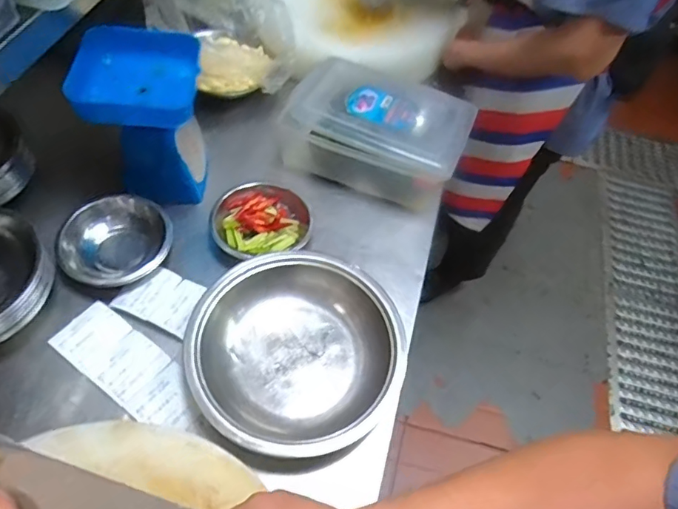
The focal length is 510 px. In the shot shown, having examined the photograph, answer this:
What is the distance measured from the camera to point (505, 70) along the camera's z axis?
3.125 ft

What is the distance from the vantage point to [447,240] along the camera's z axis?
1.463 m

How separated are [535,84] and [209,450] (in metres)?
0.815

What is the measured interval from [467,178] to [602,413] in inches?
33.03

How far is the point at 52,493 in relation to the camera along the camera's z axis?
39.7 cm

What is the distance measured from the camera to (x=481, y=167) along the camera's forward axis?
1.089 metres

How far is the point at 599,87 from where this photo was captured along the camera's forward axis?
2.911 feet

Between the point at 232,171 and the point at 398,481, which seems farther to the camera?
the point at 398,481

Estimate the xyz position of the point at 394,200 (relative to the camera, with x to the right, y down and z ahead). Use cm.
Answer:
(8.9, -8.7, 82.8)

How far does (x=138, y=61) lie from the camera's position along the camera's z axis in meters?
0.712

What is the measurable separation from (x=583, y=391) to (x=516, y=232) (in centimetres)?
54.6

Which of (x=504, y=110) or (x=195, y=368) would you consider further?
(x=504, y=110)

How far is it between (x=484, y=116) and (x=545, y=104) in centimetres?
11.7

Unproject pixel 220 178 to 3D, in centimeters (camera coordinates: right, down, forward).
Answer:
(-22.7, -14.5, 97.9)

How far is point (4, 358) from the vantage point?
0.636 metres

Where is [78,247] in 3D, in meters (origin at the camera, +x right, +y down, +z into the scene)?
(-0.349, -0.009, 0.688)

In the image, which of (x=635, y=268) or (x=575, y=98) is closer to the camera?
(x=575, y=98)

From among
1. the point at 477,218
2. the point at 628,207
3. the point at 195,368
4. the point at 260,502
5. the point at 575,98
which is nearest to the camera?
the point at 260,502

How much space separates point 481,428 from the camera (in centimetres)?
137.8

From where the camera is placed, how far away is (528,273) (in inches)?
66.95

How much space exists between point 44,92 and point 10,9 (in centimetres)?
21.9

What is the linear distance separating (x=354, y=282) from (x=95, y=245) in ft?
1.194

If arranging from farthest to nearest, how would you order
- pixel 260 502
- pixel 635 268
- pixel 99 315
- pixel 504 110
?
pixel 635 268 > pixel 504 110 > pixel 99 315 > pixel 260 502
